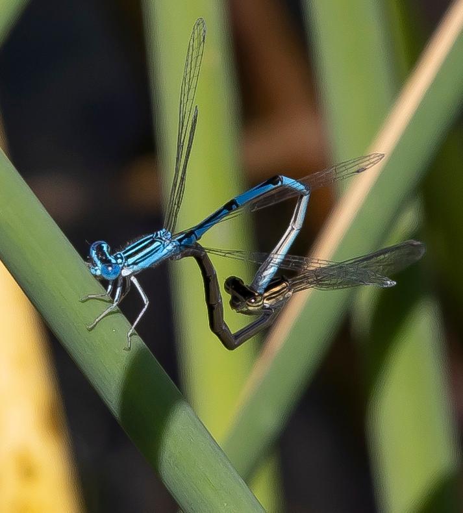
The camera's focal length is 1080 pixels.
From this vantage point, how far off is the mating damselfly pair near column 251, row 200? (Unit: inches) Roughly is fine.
~4 in
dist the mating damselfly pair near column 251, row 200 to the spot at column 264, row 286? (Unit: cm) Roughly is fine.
~1 cm
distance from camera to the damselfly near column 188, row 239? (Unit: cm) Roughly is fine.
~10 cm
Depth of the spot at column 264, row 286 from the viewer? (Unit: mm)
~101 mm
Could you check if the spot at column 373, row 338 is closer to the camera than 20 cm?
yep
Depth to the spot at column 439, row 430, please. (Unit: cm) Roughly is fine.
~9 cm
